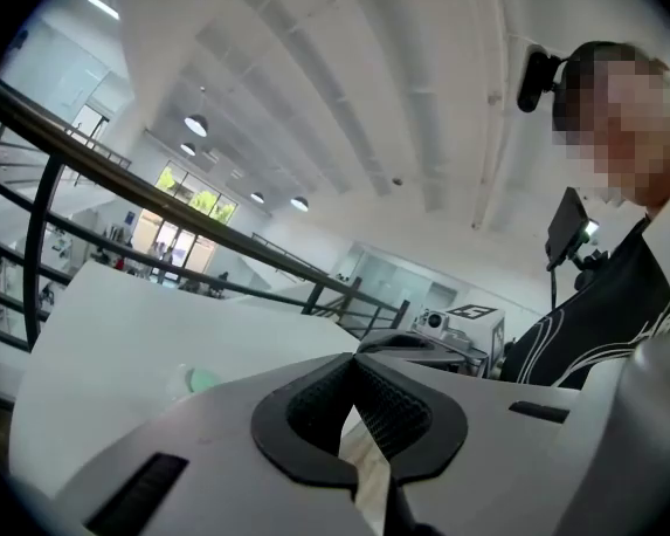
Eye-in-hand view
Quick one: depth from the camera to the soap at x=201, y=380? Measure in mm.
288 mm

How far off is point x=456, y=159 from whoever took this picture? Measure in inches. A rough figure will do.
102 in

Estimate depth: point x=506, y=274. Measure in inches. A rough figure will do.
116 in

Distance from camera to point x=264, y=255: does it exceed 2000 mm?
no

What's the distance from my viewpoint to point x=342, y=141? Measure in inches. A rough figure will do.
153 in

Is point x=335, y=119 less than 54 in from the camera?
no

